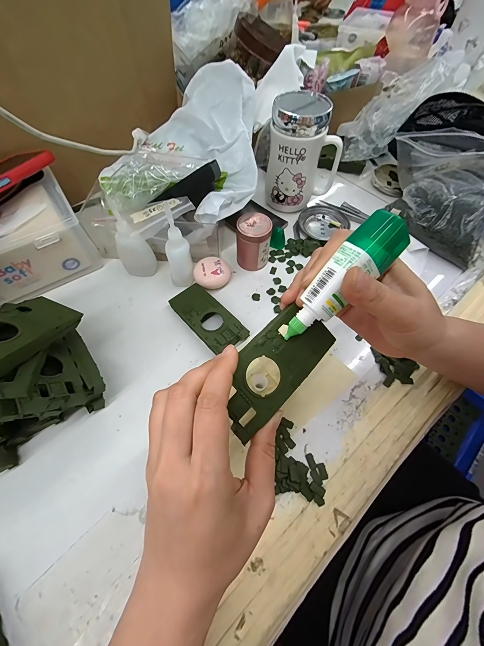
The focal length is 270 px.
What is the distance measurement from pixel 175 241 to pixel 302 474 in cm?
28.4

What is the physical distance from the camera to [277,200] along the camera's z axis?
423mm

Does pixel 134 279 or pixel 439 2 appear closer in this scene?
pixel 134 279

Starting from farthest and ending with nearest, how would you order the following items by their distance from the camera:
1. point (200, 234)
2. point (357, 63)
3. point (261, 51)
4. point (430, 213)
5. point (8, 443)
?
point (357, 63), point (261, 51), point (430, 213), point (200, 234), point (8, 443)

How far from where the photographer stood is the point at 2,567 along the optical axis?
0.738 feet

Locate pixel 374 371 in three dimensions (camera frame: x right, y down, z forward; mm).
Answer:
(152, 56, 309)

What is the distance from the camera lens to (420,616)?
200 millimetres

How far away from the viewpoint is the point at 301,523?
240 millimetres

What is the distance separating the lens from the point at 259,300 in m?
0.359

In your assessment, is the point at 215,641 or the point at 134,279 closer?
the point at 215,641

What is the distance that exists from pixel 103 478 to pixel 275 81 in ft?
1.998

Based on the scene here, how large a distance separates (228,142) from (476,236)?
36.4cm

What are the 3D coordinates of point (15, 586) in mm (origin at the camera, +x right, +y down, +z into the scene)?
(-184, 215, 219)

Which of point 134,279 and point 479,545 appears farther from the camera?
point 134,279

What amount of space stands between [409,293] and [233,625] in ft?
0.930

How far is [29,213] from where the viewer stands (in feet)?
1.045

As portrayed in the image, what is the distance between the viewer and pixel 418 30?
0.575 m

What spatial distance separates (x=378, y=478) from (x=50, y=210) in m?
0.461

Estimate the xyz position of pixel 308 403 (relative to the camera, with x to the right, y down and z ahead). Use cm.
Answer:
(7.2, 8.8, 29.1)

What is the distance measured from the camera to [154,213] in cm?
30.9

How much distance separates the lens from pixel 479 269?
0.386m

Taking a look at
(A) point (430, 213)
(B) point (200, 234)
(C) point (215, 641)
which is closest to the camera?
(C) point (215, 641)

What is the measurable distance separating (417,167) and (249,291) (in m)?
0.338
